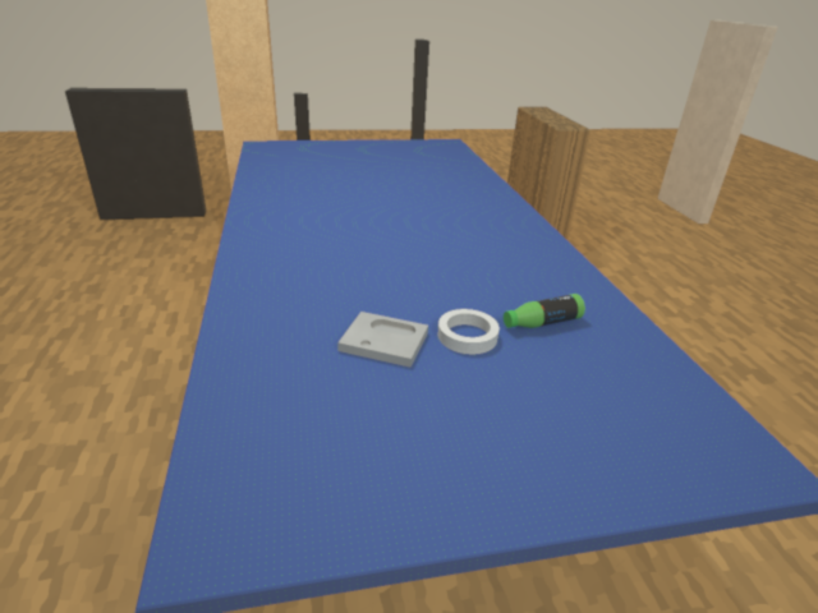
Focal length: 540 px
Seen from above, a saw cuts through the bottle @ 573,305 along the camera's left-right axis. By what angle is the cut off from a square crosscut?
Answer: approximately 67°
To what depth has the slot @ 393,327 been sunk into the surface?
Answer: approximately 1.0 cm
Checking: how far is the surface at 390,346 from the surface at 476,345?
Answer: approximately 14.2 cm
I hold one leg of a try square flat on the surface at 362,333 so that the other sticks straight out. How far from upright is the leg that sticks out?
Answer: approximately 1°
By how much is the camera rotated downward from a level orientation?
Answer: approximately 31°
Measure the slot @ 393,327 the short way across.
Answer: approximately 3.6 cm
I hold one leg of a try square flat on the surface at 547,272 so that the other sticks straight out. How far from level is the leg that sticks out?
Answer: approximately 90°
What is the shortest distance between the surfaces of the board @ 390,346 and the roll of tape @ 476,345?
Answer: approximately 1.8 cm
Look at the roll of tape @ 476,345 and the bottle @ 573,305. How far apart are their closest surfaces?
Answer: approximately 2.2 cm
